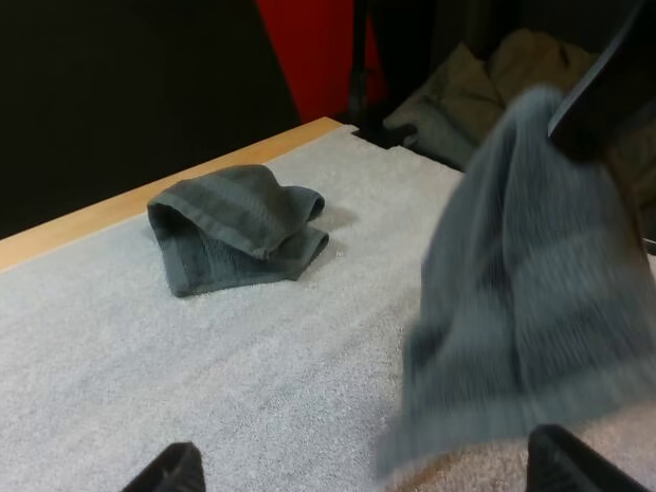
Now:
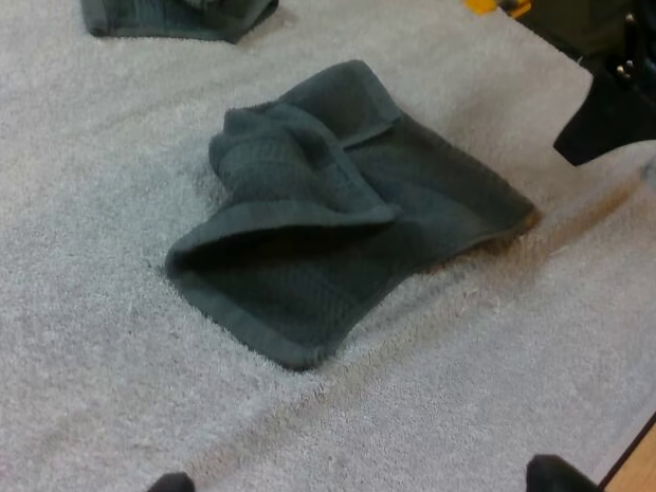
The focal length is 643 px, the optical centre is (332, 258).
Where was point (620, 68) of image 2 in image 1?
moved
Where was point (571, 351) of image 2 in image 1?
out of view
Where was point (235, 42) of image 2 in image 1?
[296, 279]
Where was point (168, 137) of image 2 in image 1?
[248, 376]
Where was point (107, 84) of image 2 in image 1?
[192, 337]
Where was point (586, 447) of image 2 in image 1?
out of view
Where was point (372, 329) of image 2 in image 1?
out of view
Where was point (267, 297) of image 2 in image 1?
out of view
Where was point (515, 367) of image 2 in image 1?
out of view
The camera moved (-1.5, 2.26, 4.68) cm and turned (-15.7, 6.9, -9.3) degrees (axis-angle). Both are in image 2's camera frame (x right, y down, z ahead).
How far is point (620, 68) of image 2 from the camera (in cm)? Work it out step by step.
Match in image 1: it moved, so can't triangulate
Depth by eye ≈ 33.5 cm
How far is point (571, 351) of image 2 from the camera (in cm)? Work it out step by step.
Match in image 1: out of view, so can't triangulate
Depth by eye ≈ 42.0 cm
